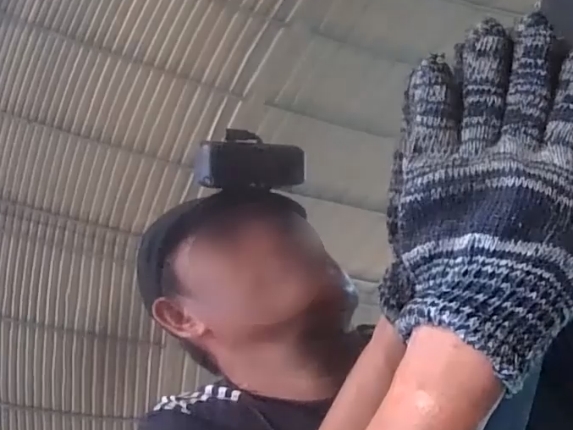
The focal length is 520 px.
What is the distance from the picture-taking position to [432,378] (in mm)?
237

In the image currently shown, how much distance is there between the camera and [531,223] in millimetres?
229

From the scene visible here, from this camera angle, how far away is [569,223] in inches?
8.97

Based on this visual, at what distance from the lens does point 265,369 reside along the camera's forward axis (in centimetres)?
89.8

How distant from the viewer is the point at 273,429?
26.12 inches
